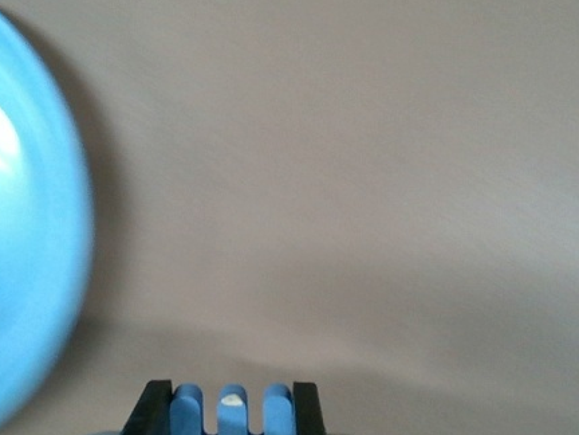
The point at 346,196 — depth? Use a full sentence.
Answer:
The range from the camera to the point at 346,196 is 21.1 cm.
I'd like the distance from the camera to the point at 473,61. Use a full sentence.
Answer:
In camera coordinates, the point at 473,61 has a depth of 21.1 cm.
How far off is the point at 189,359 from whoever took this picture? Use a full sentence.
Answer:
The point at 189,359 has a depth from the camera of 21.1 cm.
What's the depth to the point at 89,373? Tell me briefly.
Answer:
The depth of the point at 89,373 is 21.0 cm.
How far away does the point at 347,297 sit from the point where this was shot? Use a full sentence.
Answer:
By my estimate, the point at 347,297 is 21.2 cm from the camera.
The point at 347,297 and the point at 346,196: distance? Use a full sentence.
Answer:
The point at 347,297 and the point at 346,196 are 4.1 cm apart.
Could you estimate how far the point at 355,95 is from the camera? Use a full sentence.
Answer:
The range from the camera to the point at 355,95 is 21.0 cm.
